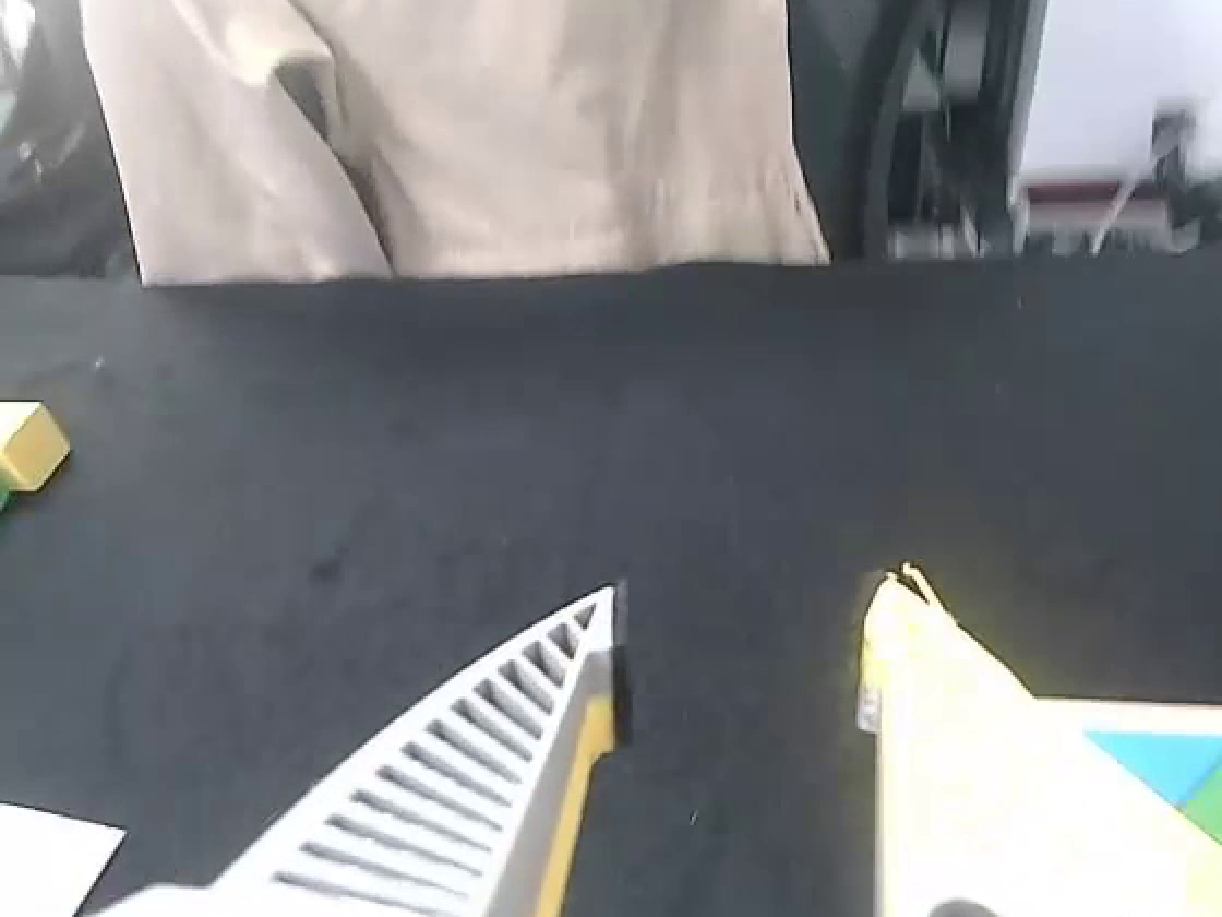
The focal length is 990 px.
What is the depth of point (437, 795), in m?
0.088
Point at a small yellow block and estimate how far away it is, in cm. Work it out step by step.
Position in the image: (33, 448)
Edge pixels: (34, 402), (34, 490)
Apparent size = 490 − 402 = 88 px
True size ≈ 4.0 cm
Distance from the camera = focal length × true size / apparent size = 990 × 4.0 / 88 = 45.0 cm
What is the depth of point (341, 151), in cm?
58.8
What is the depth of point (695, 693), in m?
0.342
